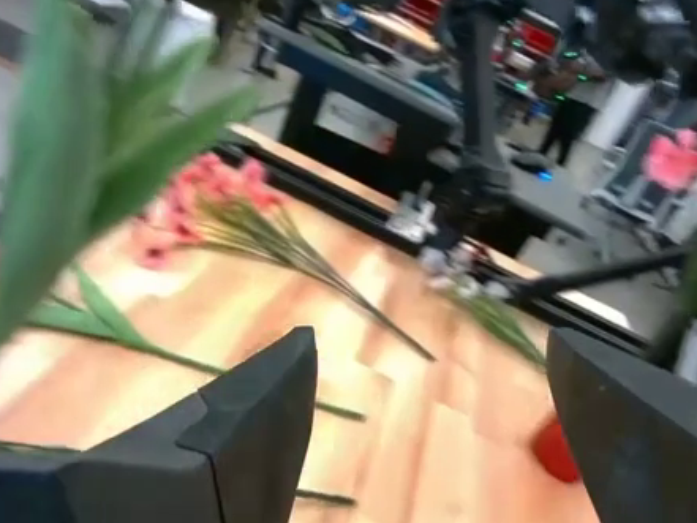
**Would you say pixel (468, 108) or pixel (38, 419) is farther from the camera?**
pixel (468, 108)

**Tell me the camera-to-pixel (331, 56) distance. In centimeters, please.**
roughly 102.0 cm

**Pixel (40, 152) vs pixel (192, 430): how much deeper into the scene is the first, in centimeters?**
roughly 6.3 cm

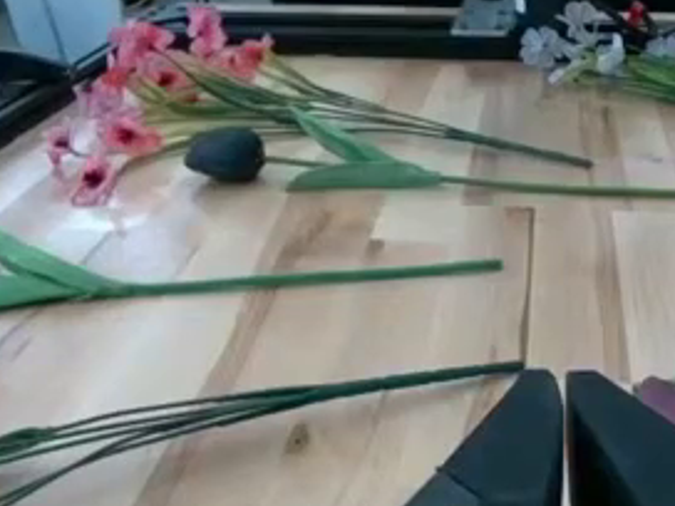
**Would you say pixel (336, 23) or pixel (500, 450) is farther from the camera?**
pixel (336, 23)

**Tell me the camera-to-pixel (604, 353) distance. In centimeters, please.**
roughly 33.0 cm

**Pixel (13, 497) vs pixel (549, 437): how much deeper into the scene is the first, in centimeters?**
roughly 21.9 cm

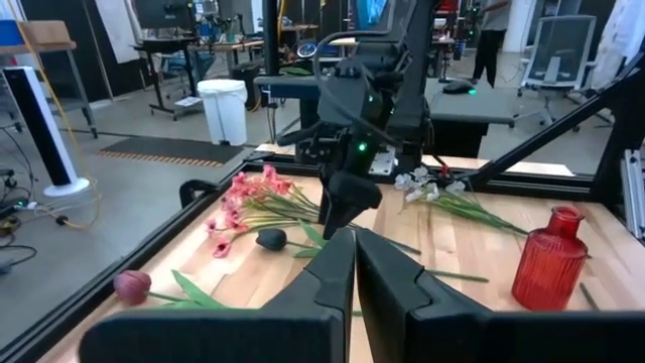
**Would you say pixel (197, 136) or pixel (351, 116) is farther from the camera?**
pixel (197, 136)

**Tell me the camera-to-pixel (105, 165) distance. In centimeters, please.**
roughly 294.2 cm

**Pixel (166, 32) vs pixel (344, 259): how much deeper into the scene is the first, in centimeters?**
roughly 386.0 cm

